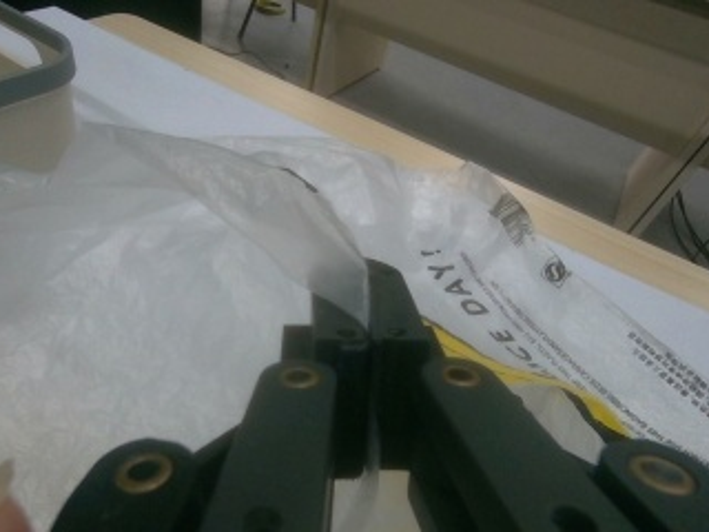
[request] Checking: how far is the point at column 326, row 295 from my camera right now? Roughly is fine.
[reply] ~0.10 m
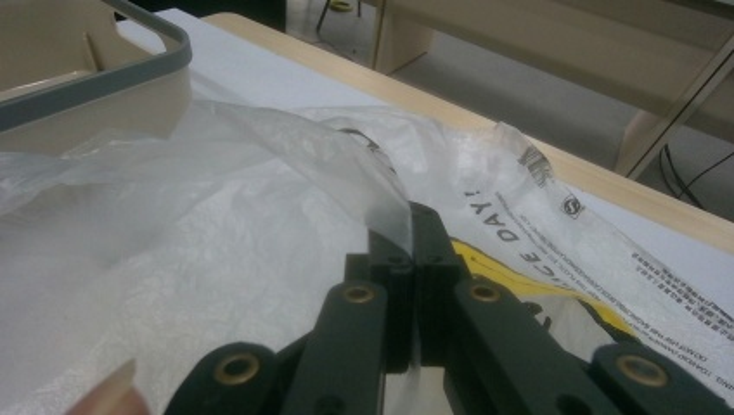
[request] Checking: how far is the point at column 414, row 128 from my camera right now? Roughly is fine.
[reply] ~0.32 m
